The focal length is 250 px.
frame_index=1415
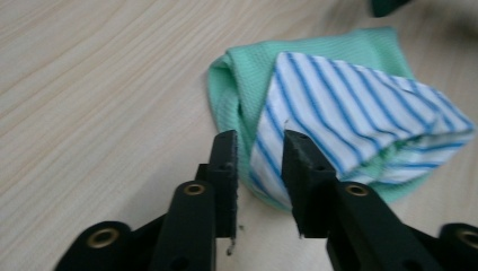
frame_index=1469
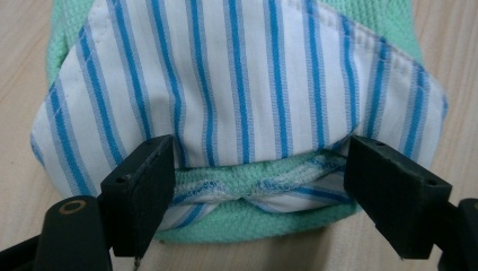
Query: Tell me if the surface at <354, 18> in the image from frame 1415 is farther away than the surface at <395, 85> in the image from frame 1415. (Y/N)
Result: Y
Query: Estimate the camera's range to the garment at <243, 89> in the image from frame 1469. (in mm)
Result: ~89 millimetres
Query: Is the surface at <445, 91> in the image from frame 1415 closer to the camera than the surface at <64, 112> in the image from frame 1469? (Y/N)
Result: N
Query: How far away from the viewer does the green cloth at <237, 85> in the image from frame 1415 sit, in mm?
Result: ~160 millimetres
